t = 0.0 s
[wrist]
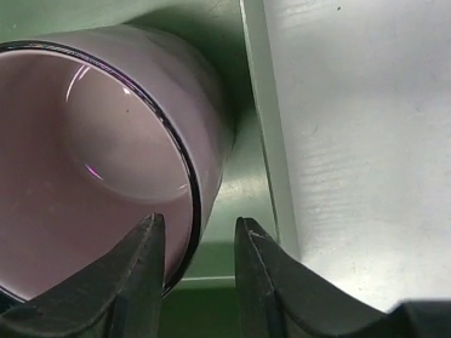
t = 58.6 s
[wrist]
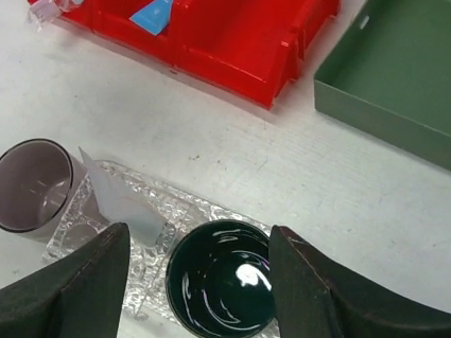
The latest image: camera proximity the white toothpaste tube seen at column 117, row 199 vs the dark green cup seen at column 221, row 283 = white toothpaste tube
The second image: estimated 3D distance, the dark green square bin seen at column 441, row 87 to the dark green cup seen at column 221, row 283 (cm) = 28.1
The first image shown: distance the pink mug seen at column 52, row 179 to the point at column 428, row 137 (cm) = 15.5
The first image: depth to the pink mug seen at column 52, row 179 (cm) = 19.3
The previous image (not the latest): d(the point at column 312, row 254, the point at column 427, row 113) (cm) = 8.2
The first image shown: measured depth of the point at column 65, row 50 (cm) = 12.0
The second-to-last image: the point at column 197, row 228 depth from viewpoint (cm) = 13.2
